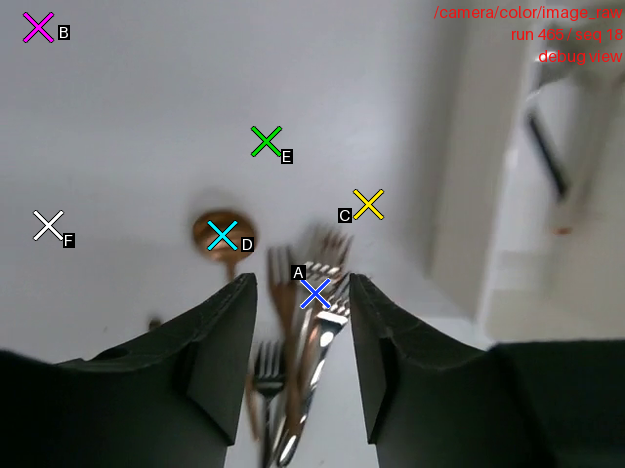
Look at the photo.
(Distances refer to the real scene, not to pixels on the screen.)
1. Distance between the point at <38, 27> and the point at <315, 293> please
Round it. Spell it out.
twenty-eight centimetres
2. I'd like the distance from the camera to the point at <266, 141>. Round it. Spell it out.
thirty centimetres
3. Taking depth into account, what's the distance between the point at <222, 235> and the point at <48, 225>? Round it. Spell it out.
thirteen centimetres
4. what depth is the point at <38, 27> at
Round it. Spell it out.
twenty-six centimetres
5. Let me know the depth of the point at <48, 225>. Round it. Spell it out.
twenty-eight centimetres
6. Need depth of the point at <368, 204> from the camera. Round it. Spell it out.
thirty-two centimetres
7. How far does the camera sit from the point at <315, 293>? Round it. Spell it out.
thirty-one centimetres
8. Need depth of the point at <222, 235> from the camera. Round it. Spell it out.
twenty-nine centimetres
